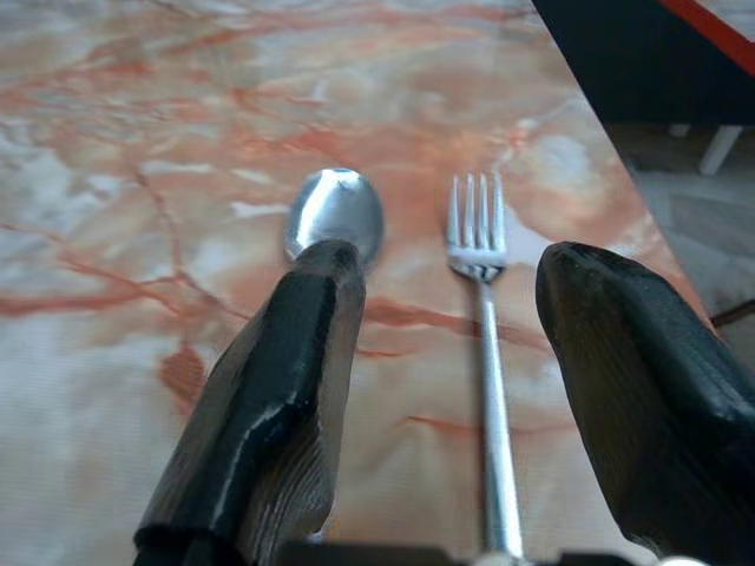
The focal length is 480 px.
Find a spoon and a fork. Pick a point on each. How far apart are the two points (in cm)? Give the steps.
Spoon: pixel (335, 211), depth ≈ 19.1 cm
Fork: pixel (486, 353), depth ≈ 15.9 cm
Gap in the image plane ≈ 7.4 cm
Depth gap = 19.1 - 15.9 = 3.2 cm
Total distance = √(gap in the image plane² + depth gap²) = √(7.4² + 3.2²) = 8.1 cm
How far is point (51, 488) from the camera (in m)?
0.132
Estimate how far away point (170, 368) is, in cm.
15.9
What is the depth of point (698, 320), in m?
0.066
